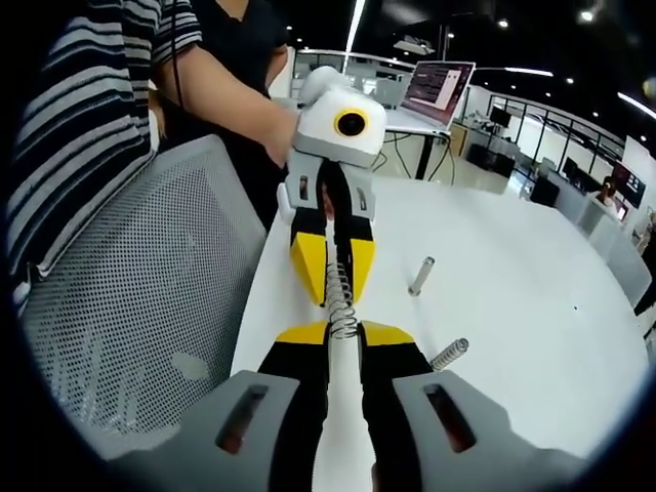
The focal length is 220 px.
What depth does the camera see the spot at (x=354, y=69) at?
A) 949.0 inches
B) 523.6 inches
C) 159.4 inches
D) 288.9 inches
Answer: C
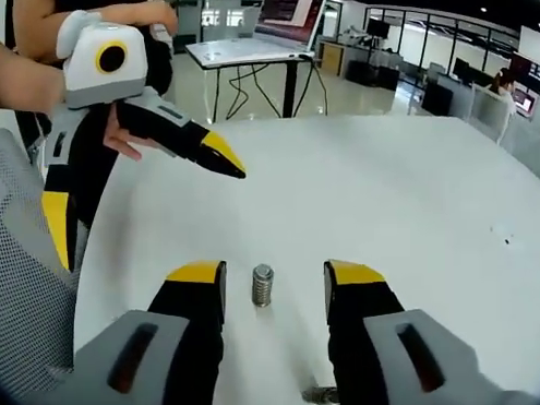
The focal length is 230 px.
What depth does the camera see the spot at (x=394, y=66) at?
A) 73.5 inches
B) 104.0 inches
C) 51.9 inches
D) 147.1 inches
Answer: D
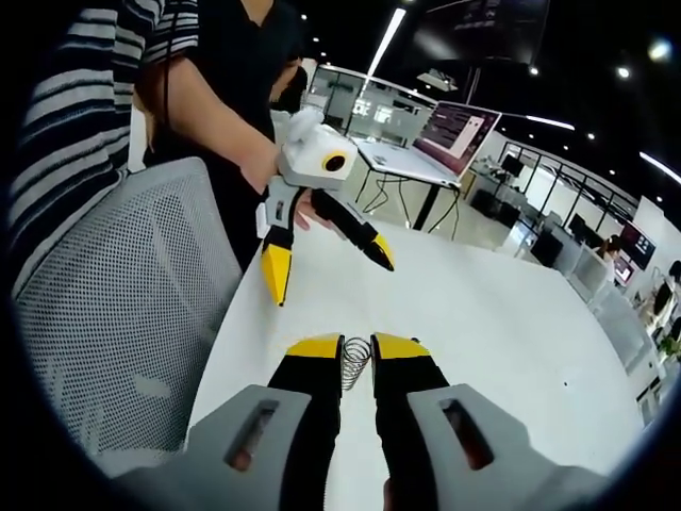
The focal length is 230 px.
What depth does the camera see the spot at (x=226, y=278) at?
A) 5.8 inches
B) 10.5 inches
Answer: B
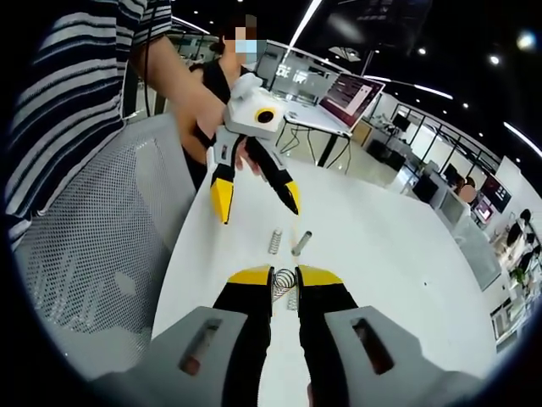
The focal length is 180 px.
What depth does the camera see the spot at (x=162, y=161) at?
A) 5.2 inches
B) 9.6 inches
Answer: B
